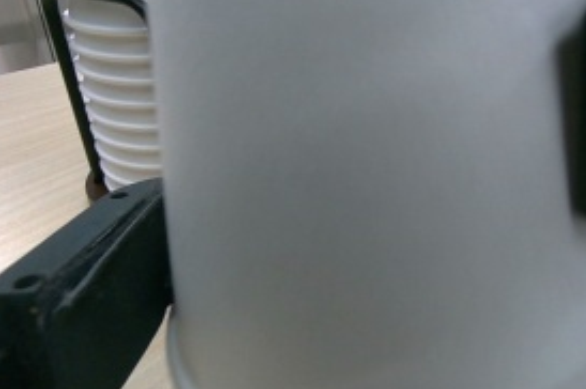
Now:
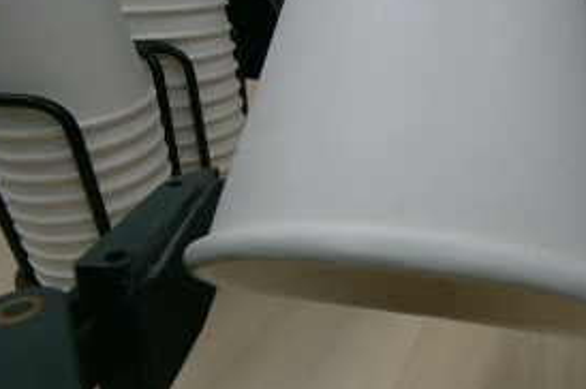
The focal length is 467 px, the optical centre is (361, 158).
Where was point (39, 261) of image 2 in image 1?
[109, 166]
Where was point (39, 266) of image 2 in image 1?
[109, 170]
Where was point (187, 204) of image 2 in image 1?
on the gripper
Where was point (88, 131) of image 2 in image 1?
hidden
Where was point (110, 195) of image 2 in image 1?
hidden
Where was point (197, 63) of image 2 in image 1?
out of view
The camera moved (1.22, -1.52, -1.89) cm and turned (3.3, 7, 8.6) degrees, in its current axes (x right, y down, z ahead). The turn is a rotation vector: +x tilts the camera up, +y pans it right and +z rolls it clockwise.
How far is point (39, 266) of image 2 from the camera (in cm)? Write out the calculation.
In image 1: (109, 170)
Lens distortion: small
Without the rotation = (109, 170) rotated by (-3.3, -7, -8.6) degrees = (35, 244)
Disparity in y = 244 - 266 = -22 px
Pixels from centre = 244 - 158 = 86 px
Depth = (focal length × move down - pixels from centre × move ahead) / disparity = (467 × (-1.52) - 86 × (-1.89)) / (-22) = (-709.84 - (-162.54)) / (-22) = -547.3 / (-22) = 24.9 cm
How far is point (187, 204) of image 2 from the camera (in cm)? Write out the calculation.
In image 1: it moves with the camera, so can't triangulate
Depth ≈ 8.0 cm
